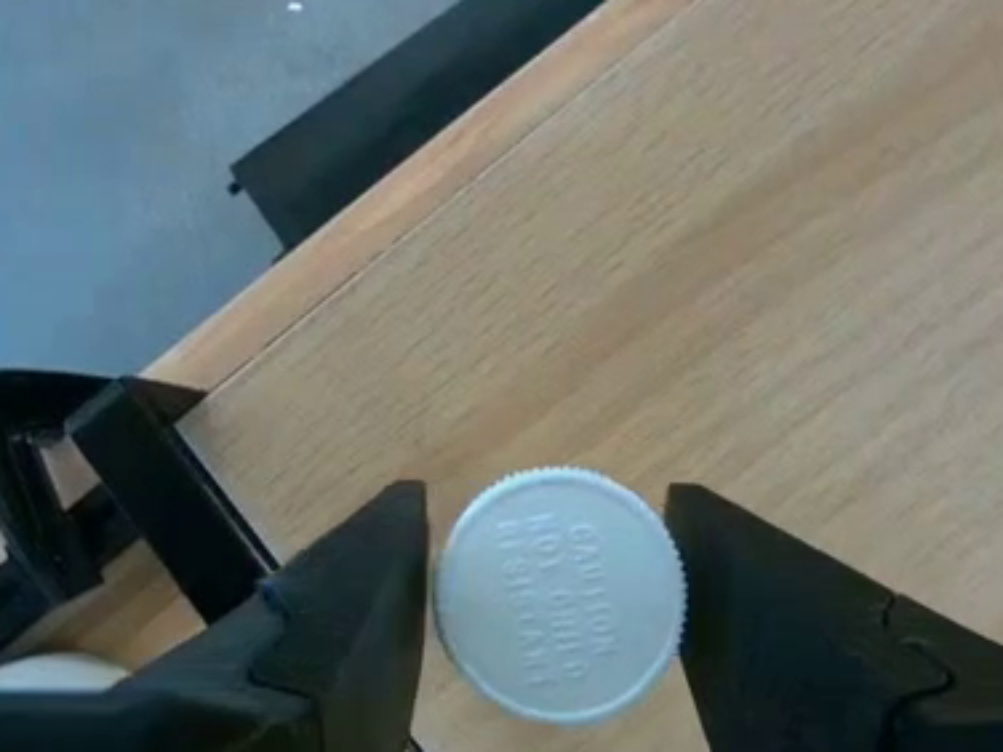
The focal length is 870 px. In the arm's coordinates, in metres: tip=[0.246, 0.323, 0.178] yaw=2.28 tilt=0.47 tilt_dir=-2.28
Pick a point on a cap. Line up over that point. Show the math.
Cap: pixel (556, 588)
Going straight down, the gripper lands at: (563, 526)
Gap right in the image ~ -0.001 m
Gap up in the image ~ -0.006 m
Image right, in the arm's axes = (cos(yaw), sin(yaw)) = (cos(2.28), sin(2.28)) = (-0.651, 0.759)
Image up, in the arm's axes = (-sin(yaw), cos(yaw)) = (-0.759, -0.651)
Move = gap right * image right + gap up * image up = -0.001 * (-0.651, 0.759) + (-0.006) * (-0.759, -0.651) = (0.005, 0.003) m
Goal = tip + move = (0.246, 0.323) + (0.005, 0.003) = (0.251, 0.326) m
Distance to move = sqrt(0.005**2 + 0.003**2) = 0.006 m
Lined up to begin with (within 0.02 m)? 0.006 < 0.02, so yes
